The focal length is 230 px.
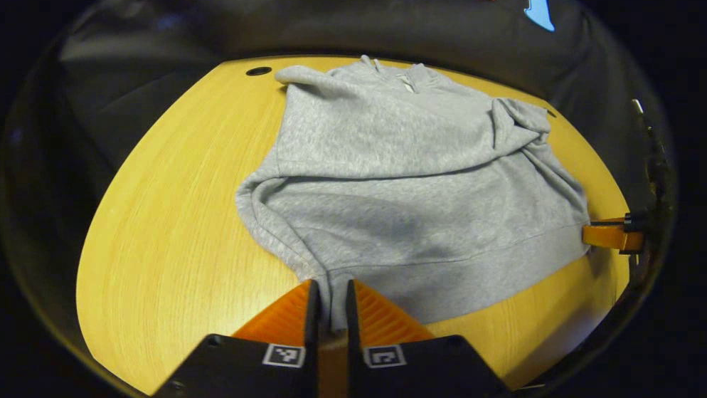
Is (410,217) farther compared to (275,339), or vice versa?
(410,217)

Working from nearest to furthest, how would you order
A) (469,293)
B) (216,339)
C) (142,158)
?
1. (216,339)
2. (469,293)
3. (142,158)

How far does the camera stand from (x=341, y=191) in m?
0.18

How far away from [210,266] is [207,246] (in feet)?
0.07

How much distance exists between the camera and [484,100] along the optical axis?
325mm

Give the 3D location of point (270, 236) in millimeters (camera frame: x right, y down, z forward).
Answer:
(-59, 31, 154)

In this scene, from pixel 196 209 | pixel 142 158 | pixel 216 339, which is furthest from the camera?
pixel 142 158

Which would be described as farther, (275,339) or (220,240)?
(220,240)

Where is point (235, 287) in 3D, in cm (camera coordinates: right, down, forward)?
(-8.2, 7.3, 13.4)

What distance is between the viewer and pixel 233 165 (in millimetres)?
206

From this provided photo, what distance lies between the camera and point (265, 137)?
237 millimetres

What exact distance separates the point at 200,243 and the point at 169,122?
26.6 cm

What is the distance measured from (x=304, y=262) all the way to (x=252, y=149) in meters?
0.15

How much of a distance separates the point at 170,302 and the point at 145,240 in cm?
7.5

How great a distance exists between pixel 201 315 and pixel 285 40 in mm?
557

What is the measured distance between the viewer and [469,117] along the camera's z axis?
240mm

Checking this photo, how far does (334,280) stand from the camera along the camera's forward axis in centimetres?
14.0

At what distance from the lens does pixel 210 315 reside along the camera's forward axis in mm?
117

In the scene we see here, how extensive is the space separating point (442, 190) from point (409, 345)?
0.16 meters

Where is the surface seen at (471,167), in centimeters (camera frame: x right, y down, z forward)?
(12.7, -3.7, 21.9)

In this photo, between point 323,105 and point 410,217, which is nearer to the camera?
point 410,217

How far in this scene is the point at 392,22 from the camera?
0.35 m

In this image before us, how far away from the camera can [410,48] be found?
1.389ft
